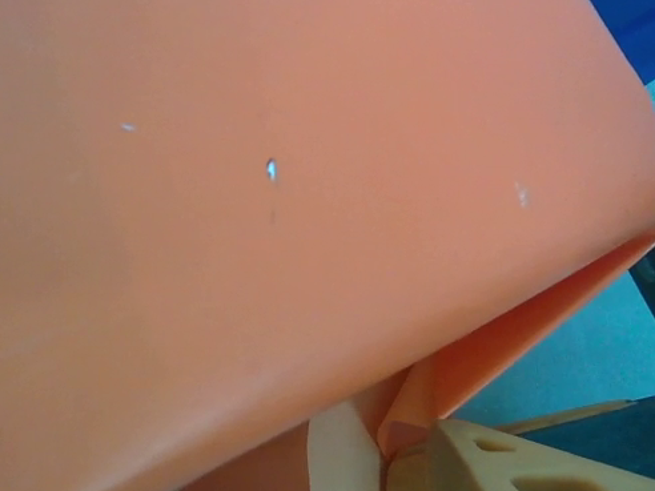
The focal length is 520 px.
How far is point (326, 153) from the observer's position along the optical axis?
0.069 metres

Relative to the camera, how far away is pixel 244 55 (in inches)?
2.63

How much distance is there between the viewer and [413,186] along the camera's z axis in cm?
7.5

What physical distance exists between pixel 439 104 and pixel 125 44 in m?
0.047

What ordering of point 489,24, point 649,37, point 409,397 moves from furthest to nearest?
point 649,37
point 409,397
point 489,24

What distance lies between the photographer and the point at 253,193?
2.46 inches

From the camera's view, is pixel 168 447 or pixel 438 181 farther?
pixel 438 181

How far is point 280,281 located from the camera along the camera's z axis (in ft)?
0.201

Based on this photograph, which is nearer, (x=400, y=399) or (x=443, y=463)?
(x=443, y=463)

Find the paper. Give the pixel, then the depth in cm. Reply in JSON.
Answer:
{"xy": [249, 168], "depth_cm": 6.3}

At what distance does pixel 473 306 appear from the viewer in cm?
7.7

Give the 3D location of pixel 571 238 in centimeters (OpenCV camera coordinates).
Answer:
(4.2, -0.1, 9.2)

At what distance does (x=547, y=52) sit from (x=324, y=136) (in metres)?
0.060

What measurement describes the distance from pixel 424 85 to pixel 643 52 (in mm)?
237

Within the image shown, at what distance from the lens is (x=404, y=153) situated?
0.248 ft

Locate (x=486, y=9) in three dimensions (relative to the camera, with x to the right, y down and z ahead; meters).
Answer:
(0.029, -0.043, 0.096)

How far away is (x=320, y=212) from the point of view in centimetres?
6.6
